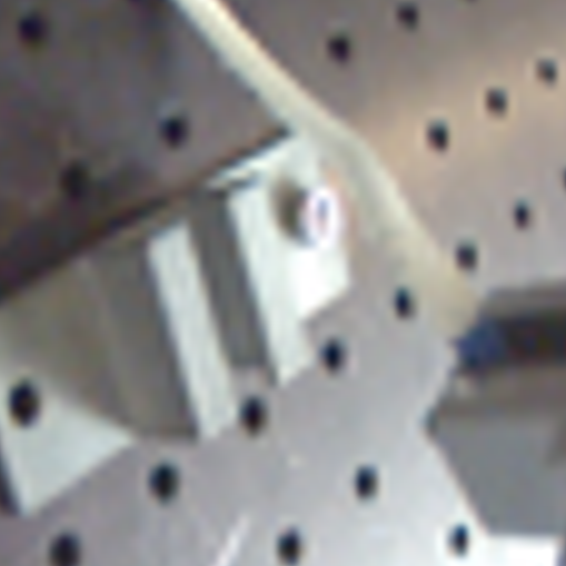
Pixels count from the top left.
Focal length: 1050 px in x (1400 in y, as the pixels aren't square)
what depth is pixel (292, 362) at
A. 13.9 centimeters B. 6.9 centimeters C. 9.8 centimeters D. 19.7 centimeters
D
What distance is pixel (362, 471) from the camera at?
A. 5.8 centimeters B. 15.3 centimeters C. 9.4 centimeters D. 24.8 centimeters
D
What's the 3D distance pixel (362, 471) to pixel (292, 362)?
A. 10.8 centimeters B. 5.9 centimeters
B
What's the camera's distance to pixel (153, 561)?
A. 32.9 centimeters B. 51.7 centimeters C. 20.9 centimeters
C
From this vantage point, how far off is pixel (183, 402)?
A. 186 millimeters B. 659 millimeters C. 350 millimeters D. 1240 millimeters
A
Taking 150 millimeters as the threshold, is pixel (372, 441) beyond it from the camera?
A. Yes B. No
A
